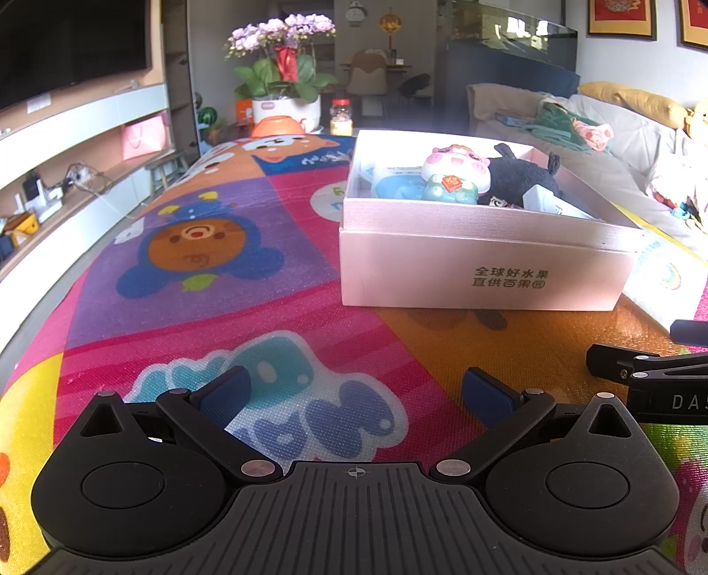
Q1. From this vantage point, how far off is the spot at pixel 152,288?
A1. Roughly 201 mm.

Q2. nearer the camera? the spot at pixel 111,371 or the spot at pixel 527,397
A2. The spot at pixel 527,397.

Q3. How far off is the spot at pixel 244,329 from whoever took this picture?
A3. Roughly 184 mm.

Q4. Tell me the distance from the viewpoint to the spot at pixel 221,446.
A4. Roughly 67 mm.

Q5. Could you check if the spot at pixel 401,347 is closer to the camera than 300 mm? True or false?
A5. True.

